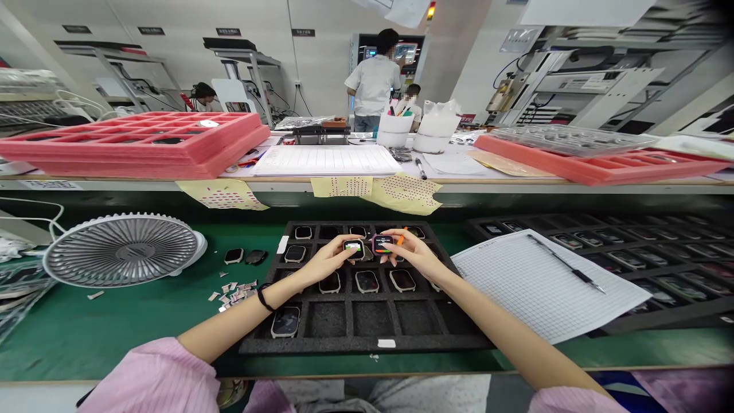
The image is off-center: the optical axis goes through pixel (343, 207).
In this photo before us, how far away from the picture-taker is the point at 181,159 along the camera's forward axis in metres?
0.30

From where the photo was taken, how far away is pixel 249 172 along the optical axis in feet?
1.19

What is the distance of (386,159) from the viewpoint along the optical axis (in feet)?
1.41

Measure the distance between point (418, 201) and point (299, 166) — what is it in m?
0.28

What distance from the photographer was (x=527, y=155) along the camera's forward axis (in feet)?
1.44

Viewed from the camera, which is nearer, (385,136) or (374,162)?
(374,162)

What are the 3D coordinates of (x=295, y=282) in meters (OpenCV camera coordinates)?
(-0.073, 0.150, 0.277)

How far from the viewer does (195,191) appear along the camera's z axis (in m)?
0.39

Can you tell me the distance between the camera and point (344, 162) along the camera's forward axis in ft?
1.33

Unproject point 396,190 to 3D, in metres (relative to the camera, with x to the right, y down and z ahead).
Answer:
(0.113, -0.050, 0.391)

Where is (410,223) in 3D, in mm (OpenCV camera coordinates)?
(175, 54, 475)

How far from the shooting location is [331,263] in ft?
0.97

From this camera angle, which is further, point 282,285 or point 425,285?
point 425,285

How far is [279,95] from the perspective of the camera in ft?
8.48

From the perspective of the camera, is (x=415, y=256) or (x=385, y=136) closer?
(x=415, y=256)

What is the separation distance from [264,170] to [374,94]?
2118 mm

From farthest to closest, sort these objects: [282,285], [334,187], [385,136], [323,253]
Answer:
[385,136] → [334,187] → [323,253] → [282,285]

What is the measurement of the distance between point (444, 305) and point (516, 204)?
153.8 centimetres

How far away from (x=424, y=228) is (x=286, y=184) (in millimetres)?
363

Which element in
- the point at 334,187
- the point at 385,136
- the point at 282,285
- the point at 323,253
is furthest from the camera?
the point at 385,136

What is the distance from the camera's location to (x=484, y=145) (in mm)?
530

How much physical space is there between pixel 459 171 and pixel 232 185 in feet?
1.56

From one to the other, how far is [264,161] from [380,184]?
0.867ft
